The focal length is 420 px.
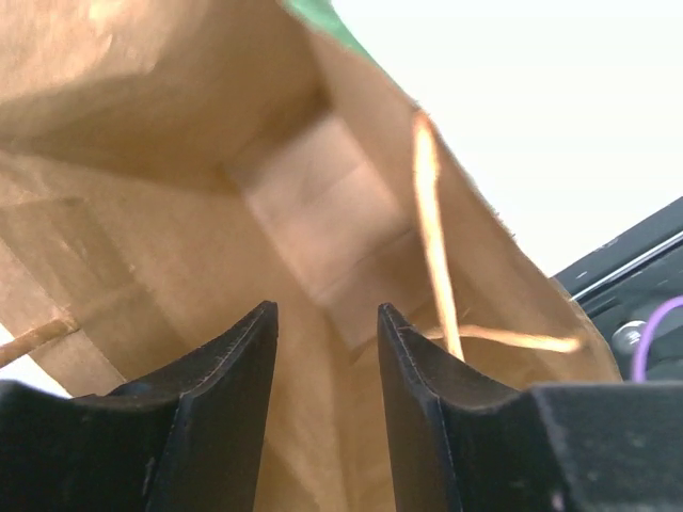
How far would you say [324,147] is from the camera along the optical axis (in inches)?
14.05

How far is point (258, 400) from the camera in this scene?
0.110 m

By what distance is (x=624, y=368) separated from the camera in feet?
1.220

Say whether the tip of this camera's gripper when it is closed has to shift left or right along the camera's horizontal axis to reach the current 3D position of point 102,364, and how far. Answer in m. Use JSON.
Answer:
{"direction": "left", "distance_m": 0.068}

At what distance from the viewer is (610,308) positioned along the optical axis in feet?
1.193

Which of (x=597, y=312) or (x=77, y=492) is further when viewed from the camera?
(x=597, y=312)

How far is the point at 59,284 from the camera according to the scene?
0.419 ft

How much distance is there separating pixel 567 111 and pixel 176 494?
36.8 centimetres

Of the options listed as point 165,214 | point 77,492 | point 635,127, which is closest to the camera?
point 77,492

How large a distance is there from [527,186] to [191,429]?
346mm

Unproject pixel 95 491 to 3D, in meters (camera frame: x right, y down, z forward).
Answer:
(-0.027, 0.025, 0.045)

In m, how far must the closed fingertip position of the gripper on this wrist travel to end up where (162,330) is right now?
0.065

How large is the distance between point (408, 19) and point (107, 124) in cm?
25.5

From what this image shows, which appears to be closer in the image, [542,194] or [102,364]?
[102,364]

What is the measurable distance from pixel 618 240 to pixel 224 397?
373 millimetres

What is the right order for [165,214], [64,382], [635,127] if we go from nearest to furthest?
[64,382]
[165,214]
[635,127]

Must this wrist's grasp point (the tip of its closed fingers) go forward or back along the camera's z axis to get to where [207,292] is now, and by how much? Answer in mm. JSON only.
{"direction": "forward", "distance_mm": 56}

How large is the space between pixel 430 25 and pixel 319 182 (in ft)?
0.502

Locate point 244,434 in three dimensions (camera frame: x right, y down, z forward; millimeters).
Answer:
(-23, 40, 96)

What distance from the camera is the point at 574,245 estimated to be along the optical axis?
355 mm

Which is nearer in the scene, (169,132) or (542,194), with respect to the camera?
(169,132)

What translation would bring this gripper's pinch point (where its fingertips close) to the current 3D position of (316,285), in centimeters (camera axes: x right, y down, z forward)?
(-2.0, 0.4, 24.6)

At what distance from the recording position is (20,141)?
5.54 inches

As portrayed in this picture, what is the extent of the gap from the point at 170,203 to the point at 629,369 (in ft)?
1.313

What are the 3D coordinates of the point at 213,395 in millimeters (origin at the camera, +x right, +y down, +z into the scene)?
(-23, 24, 75)

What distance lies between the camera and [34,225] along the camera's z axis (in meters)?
0.131

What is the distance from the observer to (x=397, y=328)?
115 mm
